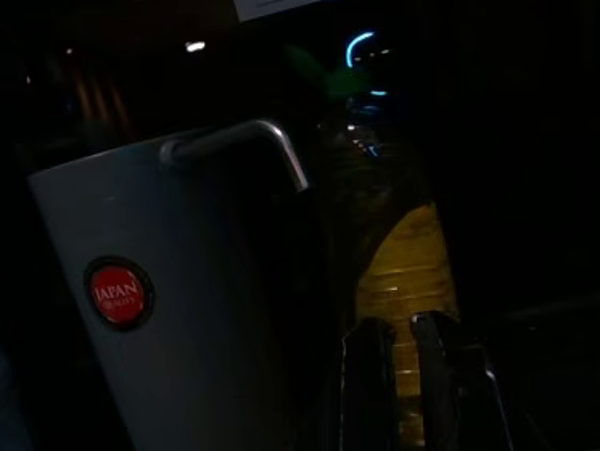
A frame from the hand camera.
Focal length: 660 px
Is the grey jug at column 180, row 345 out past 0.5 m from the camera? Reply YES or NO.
NO
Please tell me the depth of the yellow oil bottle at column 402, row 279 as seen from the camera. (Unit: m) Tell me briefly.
Its depth is about 0.447 m.
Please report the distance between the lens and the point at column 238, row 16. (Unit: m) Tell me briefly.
I'd say 0.482 m.
